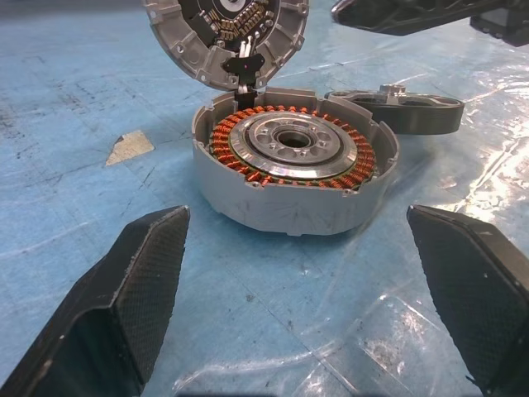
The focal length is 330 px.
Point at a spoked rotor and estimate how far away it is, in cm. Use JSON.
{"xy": [412, 115], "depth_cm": 17.2}
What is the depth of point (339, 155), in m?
0.15
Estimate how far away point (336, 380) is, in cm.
10.2
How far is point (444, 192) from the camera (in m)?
0.18
